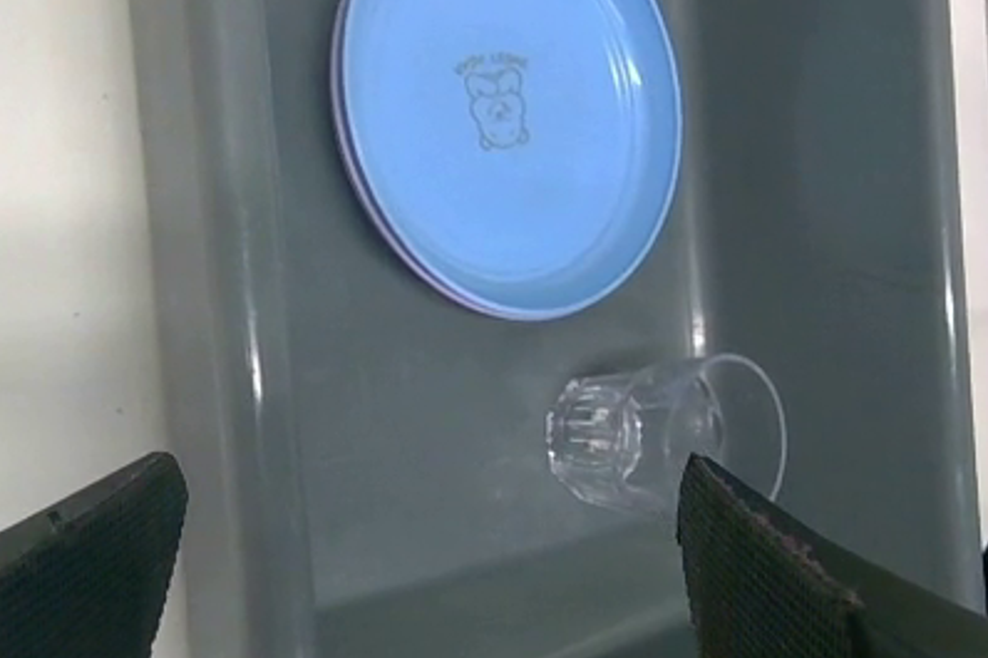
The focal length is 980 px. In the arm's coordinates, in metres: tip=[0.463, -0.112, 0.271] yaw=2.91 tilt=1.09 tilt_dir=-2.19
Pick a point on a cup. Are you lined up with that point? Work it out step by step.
Cup: at (626, 433)
Going straight down, the gripper lands at: (37, 446)
Offset right in the image ≈ 0.293 m
Offset up in the image ≈ 0.009 m
Image right, in the arm's axes = (cos(yaw), sin(yaw)) = (cos(2.91), sin(2.91)) = (-0.973, 0.230)
Image up, in the arm's axes = (-sin(yaw), cos(yaw)) = (-0.230, -0.973)
Move = offset right × image right + offset up × image up = 0.293 × (-0.973, 0.230) + 0.009 × (-0.230, -0.973) = (-0.287, 0.059) m
Goal = tip + move = (0.463, -0.112) + (-0.287, 0.059) = (0.176, -0.053) m
Length of the move = √((-0.287)² + 0.059²) = 0.293 m
Lined up (within 0.02 m)? 0.293 ≥ 0.02, so no
